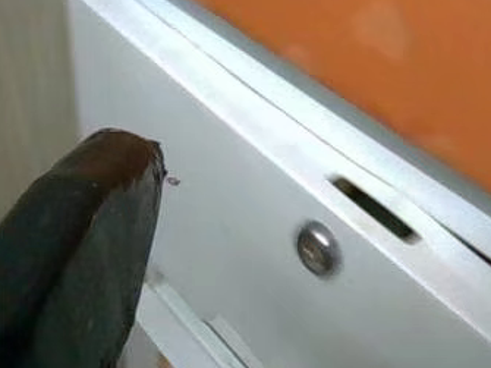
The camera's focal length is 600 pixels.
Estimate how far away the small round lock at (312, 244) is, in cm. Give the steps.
Physical span ≈ 2.0 cm
Opposite edges: (297, 229), (337, 269)
Span in the image = √((337 - 297)² + (269 - 229)²) = 57 px
Distance from the camera = focal length · physical span / span in the image = 600 · 2.0 / 57 = 21.1 cm
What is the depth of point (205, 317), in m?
0.310
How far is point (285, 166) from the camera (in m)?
0.214
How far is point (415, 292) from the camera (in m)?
0.187
